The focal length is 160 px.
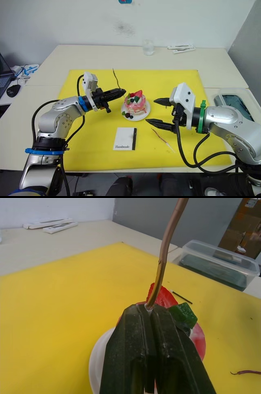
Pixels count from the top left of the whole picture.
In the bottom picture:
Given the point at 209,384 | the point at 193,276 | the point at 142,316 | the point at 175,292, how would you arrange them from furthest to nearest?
the point at 193,276, the point at 175,292, the point at 142,316, the point at 209,384

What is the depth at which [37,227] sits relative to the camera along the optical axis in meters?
0.545

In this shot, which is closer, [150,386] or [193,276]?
[150,386]

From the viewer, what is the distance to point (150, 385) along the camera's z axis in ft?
0.201

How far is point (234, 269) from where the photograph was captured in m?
0.413

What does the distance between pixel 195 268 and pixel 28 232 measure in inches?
20.80

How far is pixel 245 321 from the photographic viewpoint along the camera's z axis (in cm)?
29.2

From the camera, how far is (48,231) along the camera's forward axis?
20.93 inches

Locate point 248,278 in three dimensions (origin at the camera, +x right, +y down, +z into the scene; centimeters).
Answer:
(30.7, -4.2, 41.1)

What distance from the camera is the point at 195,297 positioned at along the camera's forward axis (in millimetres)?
330

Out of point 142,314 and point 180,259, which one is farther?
point 180,259

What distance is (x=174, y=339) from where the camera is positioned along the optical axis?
61 mm

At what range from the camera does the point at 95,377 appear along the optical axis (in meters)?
0.153

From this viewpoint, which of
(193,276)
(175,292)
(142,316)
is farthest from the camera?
(193,276)

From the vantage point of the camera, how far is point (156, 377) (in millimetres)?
61

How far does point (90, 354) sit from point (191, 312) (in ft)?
0.419

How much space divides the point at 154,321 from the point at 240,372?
205mm

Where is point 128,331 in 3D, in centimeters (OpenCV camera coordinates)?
(-0.1, 1.4, 6.4)

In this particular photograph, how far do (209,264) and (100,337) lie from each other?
1.252 feet

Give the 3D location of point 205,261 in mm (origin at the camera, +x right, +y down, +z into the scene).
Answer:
(208, -92, 443)

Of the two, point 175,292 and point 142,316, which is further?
point 175,292

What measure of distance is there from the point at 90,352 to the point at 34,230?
1.695 ft
